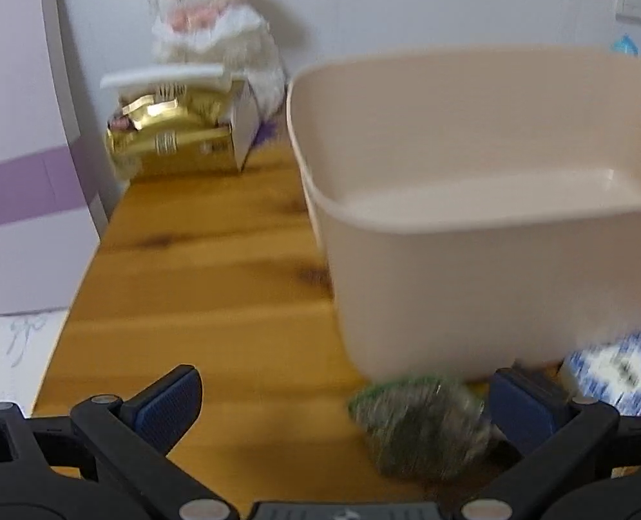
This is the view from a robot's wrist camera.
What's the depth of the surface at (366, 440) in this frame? 21.8 centimeters.
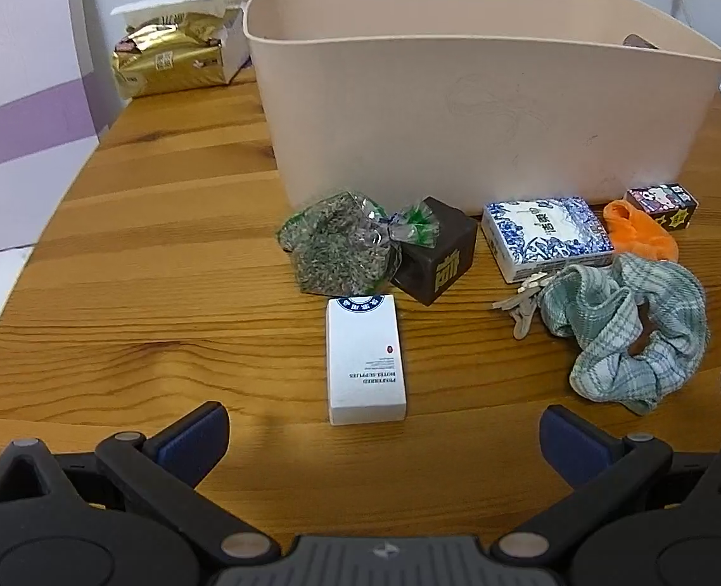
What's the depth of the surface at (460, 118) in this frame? 20.6 centimeters.
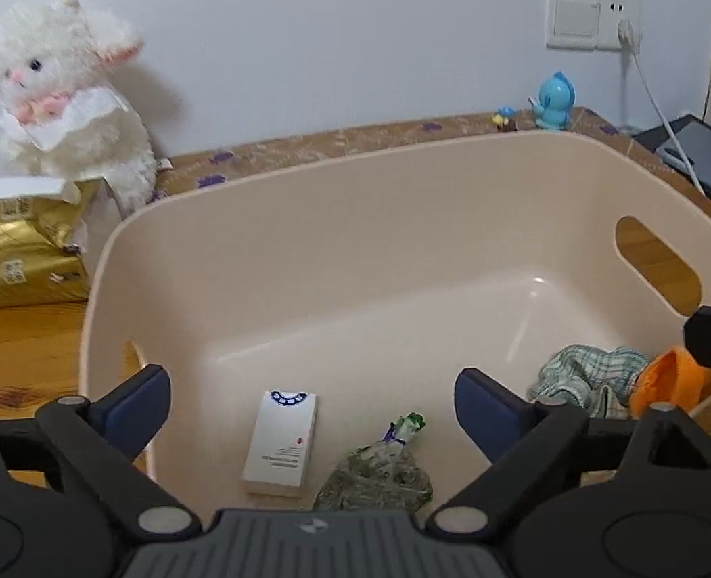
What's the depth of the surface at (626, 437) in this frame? 8.7 centimeters.
